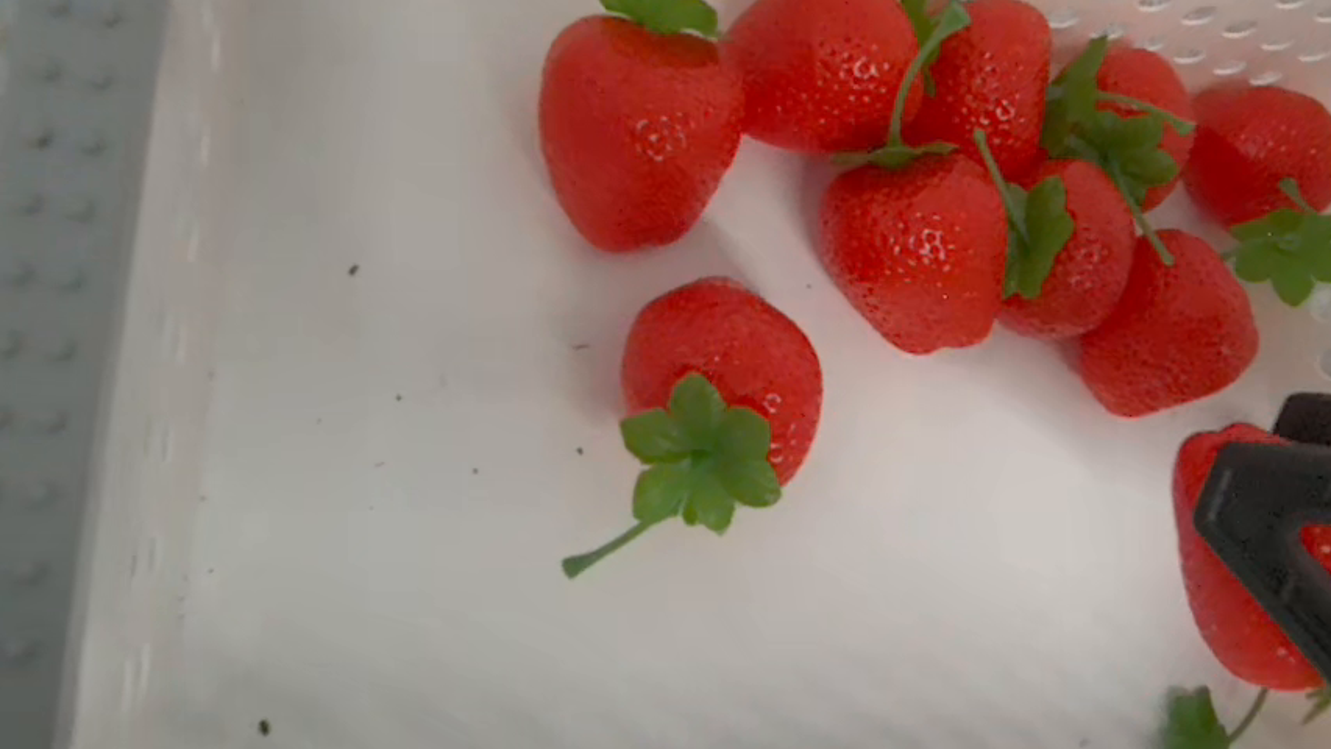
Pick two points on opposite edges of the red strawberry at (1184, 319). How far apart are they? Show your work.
Actual span ≈ 4.2 cm
Edge pixels: (1126, 417), (1221, 259)
Span in pixels = √((1221 − 1126)² + (417 − 259)²) = 184 px
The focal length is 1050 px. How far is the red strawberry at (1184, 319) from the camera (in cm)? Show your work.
Distance = focal length × actual span / span in pixels = 1050 × 4.2 / 184 = 24.0 cm
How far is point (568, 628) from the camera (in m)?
0.196
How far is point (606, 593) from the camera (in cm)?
20.0
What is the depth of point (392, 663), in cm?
18.1
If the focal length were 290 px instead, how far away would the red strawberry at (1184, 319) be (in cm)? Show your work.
Distance = focal length × actual span / span in pixels = 290 × 4.2 / 184 = 6.6 cm
